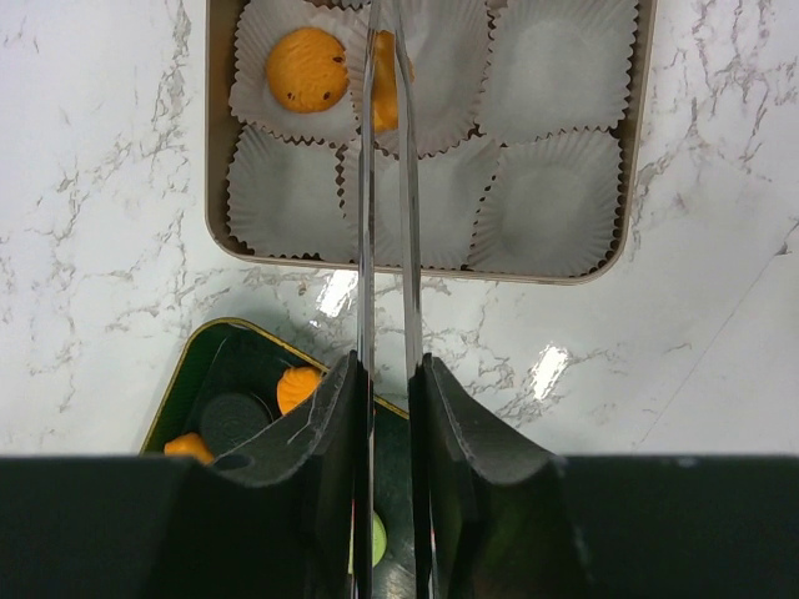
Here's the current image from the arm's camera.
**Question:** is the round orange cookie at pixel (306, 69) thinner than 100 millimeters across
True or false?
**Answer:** true

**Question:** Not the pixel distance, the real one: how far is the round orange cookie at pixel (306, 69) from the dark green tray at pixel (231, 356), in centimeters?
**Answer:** A straight line from the round orange cookie at pixel (306, 69) to the dark green tray at pixel (231, 356) would be 16.5 centimeters long.

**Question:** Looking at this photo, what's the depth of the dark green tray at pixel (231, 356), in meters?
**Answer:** The distance between the lens and the dark green tray at pixel (231, 356) is 0.289 meters.

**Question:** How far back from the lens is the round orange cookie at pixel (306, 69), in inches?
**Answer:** The round orange cookie at pixel (306, 69) has a depth from the camera of 9.8 inches.

